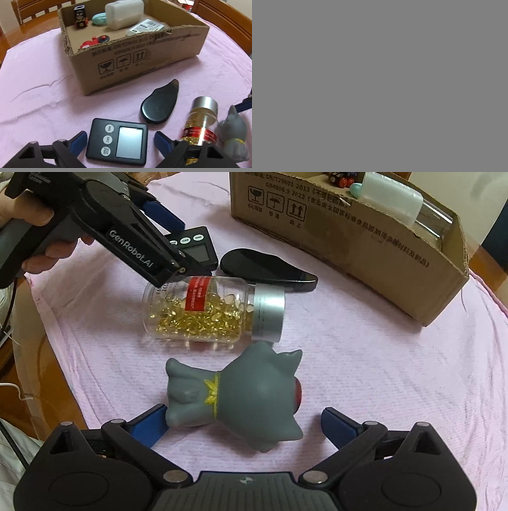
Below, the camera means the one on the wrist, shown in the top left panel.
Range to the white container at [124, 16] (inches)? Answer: ~9.5 in
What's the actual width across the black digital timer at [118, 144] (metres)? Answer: ~0.067 m
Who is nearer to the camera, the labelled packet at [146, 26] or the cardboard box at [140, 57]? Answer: the cardboard box
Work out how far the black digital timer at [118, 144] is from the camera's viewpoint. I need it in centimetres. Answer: ~14.3 cm
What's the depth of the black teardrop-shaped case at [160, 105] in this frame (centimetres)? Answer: ~16.2 cm
